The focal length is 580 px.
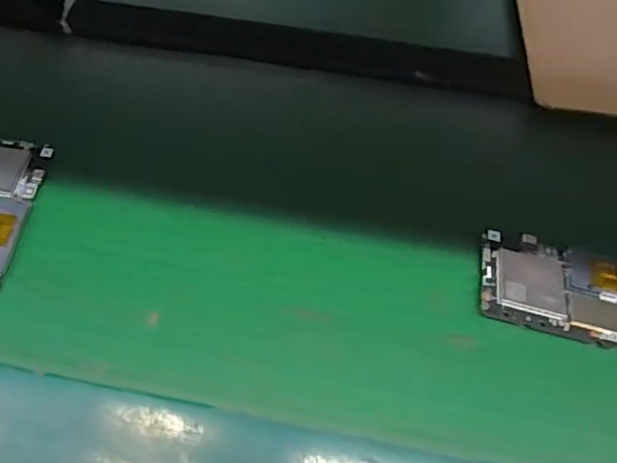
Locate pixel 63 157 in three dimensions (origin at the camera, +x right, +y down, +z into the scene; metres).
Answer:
(-0.184, -0.056, 0.406)

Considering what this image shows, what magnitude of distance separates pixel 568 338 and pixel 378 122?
0.244m

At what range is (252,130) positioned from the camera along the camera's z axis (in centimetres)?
52.0

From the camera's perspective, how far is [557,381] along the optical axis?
1.258 ft

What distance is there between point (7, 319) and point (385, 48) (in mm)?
408

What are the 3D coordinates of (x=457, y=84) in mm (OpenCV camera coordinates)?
(131, -135, 547)

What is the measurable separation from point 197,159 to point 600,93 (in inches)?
13.37

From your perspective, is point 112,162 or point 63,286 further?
point 112,162

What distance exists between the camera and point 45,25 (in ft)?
1.601

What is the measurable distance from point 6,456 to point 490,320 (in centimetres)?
29.5

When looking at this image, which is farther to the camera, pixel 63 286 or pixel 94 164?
pixel 94 164

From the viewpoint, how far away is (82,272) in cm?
34.7

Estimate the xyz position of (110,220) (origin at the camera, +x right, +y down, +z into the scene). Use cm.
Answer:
(-13.4, -0.8, 37.1)

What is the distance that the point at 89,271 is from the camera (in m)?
0.349

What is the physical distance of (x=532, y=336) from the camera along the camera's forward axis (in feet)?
1.278

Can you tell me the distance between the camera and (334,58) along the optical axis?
55.8cm

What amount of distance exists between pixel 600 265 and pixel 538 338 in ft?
0.245

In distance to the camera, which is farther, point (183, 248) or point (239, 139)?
point (239, 139)

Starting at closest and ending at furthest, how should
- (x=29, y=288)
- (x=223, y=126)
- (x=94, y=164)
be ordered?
(x=29, y=288), (x=94, y=164), (x=223, y=126)

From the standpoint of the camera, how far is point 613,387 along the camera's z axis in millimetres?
387

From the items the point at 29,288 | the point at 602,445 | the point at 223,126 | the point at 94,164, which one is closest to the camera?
the point at 29,288

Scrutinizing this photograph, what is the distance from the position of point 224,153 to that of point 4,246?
0.686 feet

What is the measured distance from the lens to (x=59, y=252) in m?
0.352
